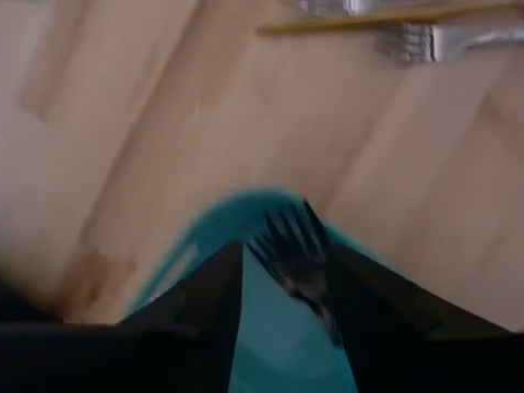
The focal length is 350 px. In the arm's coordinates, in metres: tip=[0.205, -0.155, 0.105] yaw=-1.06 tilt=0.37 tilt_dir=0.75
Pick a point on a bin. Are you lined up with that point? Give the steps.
Bin: pixel (266, 326)
Spot straight below the gripper: (291, 230)
Offset right in the image ≈ -0.016 m
Offset up in the image ≈ -0.063 m
Image right, in the arm's axes = (cos(yaw), sin(yaw)) = (cos(-1.06), sin(-1.06)) = (0.489, -0.872)
Image up, in the arm's axes = (-sin(yaw), cos(yaw)) = (0.872, 0.489)
Move = offset right × image right + offset up × image up = -0.016 × (0.489, -0.872) + (-0.063) × (0.872, 0.489) = (-0.063, -0.017) m
Goal = tip + move = (0.205, -0.155) + (-0.063, -0.017) = (0.142, -0.172) m
Length of the move = √((-0.063)² + (-0.017)²) = 0.065 m
Lined up (within 0.02 m)? 0.065 ≥ 0.02, so no
